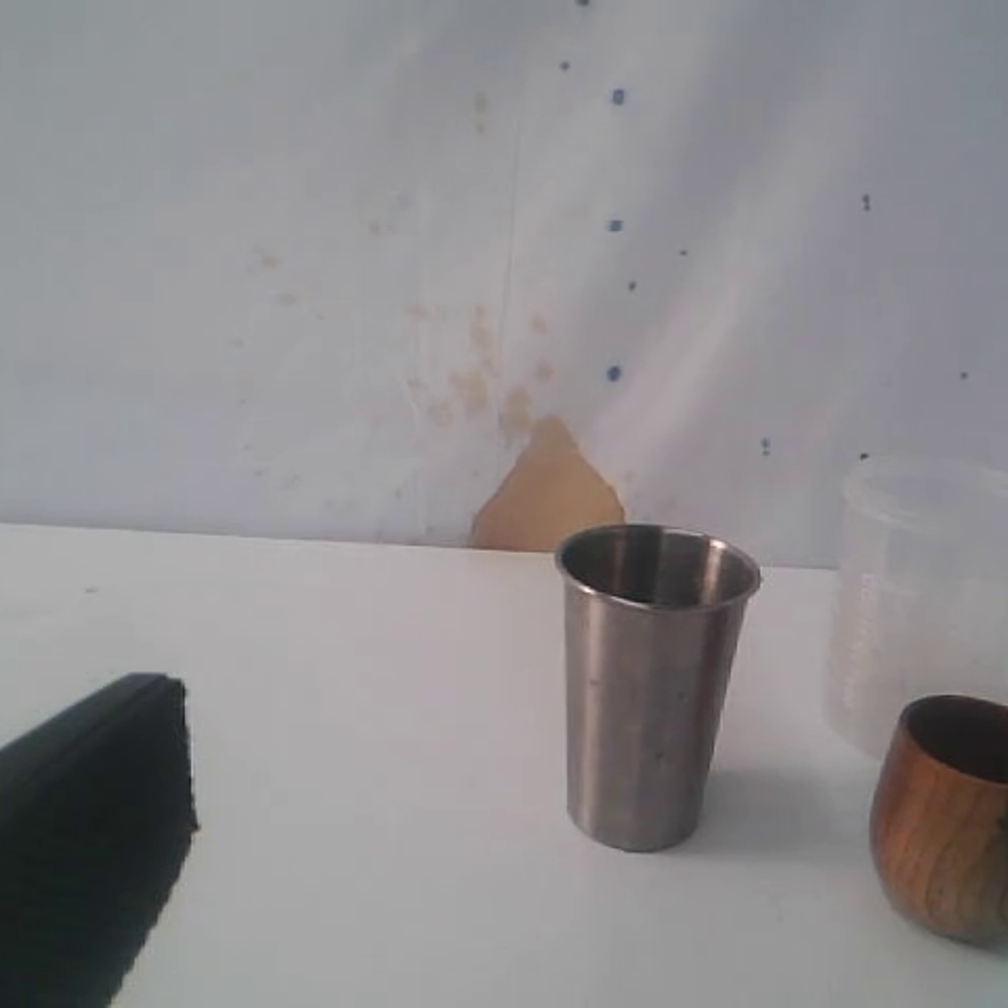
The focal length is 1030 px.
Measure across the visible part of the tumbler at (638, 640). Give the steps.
Physical size ~ 14.0 cm
Edge pixels: (588, 835), (668, 528)
Size in the image = sqrt((668 - 588)**2 + (835 - 528)**2) = 317 px
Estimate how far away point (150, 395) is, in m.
0.72
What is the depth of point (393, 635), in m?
0.62
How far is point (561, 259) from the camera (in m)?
0.70
